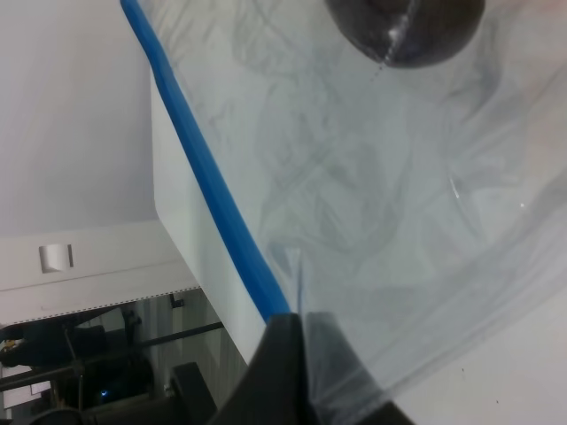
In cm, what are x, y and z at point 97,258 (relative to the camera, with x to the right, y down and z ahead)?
(-47.0, 10.7, 136.7)

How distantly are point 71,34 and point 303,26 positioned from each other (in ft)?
1.293

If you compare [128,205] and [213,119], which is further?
[128,205]

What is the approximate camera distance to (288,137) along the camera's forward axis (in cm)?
39.2

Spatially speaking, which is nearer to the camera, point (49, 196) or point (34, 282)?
point (49, 196)

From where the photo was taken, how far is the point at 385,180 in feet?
0.981

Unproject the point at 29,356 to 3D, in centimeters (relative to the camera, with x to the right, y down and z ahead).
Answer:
(-125.3, 69.9, 268.4)

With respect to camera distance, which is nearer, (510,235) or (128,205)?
(510,235)

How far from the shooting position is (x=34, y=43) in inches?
24.52

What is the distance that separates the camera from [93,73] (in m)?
0.674

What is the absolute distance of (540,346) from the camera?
0.719ft

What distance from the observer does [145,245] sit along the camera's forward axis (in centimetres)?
141.1

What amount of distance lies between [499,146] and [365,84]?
97 millimetres

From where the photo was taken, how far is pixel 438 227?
0.878 ft

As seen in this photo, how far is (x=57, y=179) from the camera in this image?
29.87 inches

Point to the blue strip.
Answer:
[208,189]

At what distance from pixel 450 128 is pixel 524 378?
0.115m

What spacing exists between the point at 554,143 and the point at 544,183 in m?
0.016
